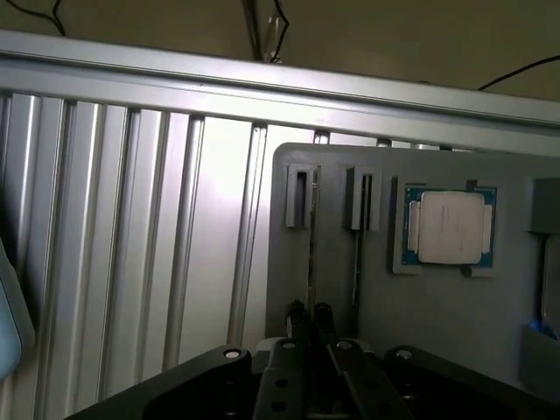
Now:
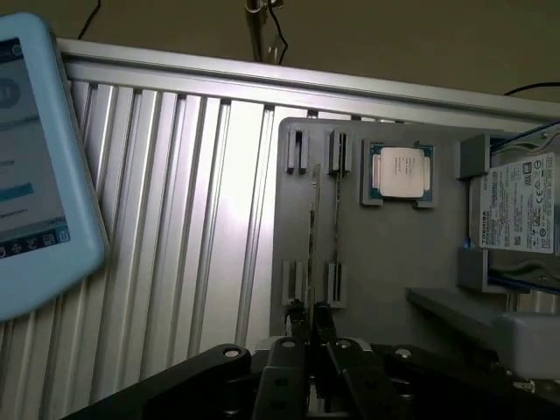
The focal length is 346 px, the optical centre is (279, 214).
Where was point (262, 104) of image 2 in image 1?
[250, 122]
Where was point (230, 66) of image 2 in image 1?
[203, 65]
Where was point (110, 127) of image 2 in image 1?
[34, 156]
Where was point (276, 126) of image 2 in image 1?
[270, 155]
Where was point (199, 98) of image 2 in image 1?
[158, 113]
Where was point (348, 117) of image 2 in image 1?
[373, 142]
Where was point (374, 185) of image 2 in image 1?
[409, 247]
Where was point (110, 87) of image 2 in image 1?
[31, 98]
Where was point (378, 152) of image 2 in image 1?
[417, 198]
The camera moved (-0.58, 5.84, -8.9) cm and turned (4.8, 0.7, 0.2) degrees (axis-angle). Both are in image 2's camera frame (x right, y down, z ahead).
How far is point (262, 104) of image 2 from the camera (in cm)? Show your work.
Same point in image 1: (250, 122)
Lens distortion: small
With the camera's turn undone = (250, 122) rotated by (-4.8, -0.7, -0.2) degrees = (246, 152)
Disparity in y = 152 - 104 = 48 px
Pixels from centre = 152 - 214 = -62 px
Depth = (focal length · move down - pixels from centre · move ahead) / disparity = (346 · 5.84 - (-62) · (-8.9)) / 48 = (2020.64 - 551.8) / 48 = 1468.84 / 48 = 30.6 cm
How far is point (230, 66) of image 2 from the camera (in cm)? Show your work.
Same point in image 1: (203, 65)
Lens distortion: small
With the camera's turn undone = (203, 65) rotated by (-4.8, -0.7, -0.2) degrees = (201, 98)
Disparity in y = 98 - 66 = 32 px
Pixels from centre = 98 - 214 = -116 px
Depth = (focal length · move down - pixels from centre · move ahead) / disparity = (346 · 5.84 - (-116) · (-8.9)) / 32 = (2020.64 - 1032.4) / 32 = 988.24 / 32 = 30.9 cm
